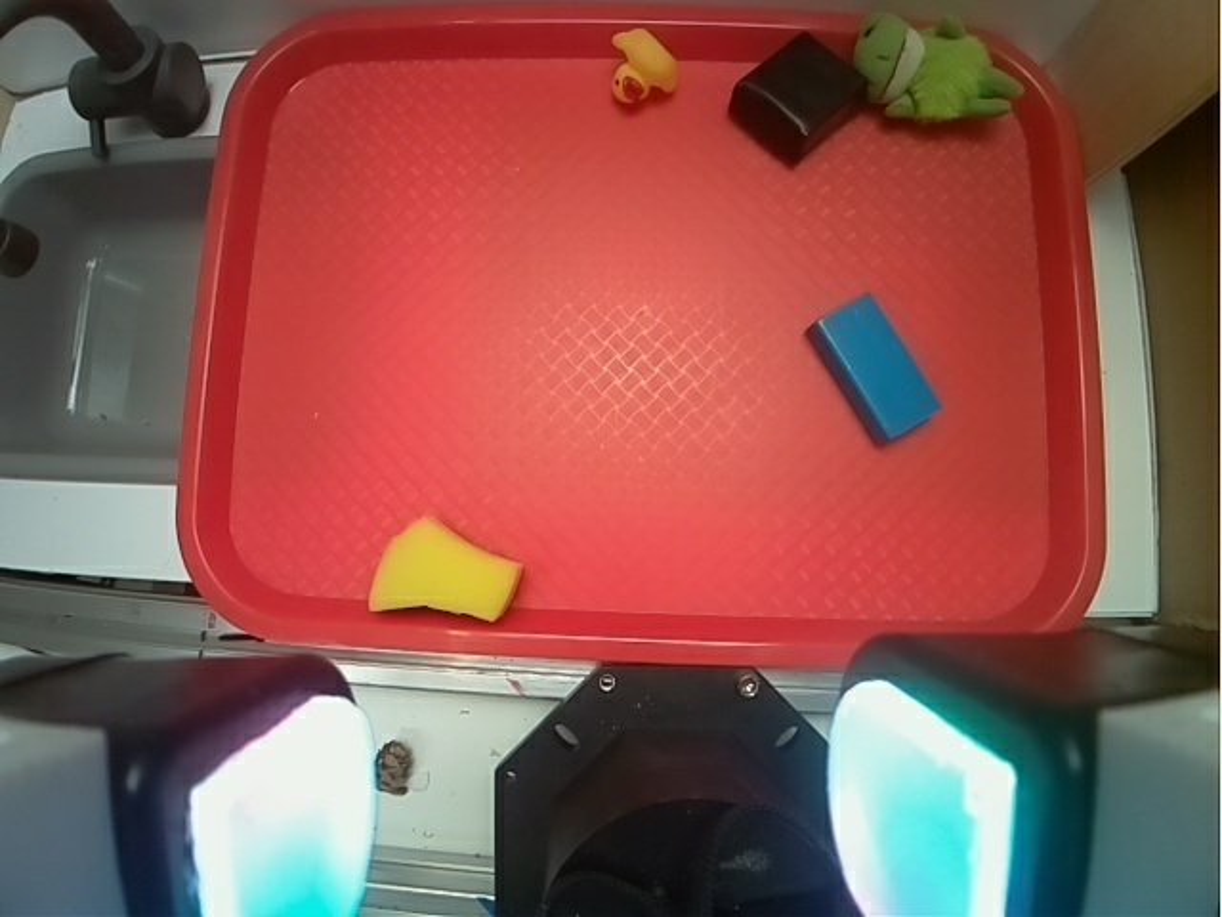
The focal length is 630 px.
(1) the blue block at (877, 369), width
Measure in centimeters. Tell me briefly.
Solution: Approximately 3.3 centimetres.
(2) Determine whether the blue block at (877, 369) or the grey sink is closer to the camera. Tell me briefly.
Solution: the blue block
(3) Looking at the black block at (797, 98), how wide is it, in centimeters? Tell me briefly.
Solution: Looks like 5.3 centimetres.
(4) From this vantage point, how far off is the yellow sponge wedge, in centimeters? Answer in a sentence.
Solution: The depth is 26.5 centimetres.
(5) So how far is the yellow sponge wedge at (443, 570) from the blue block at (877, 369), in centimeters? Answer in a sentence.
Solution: I'd say 20.7 centimetres.
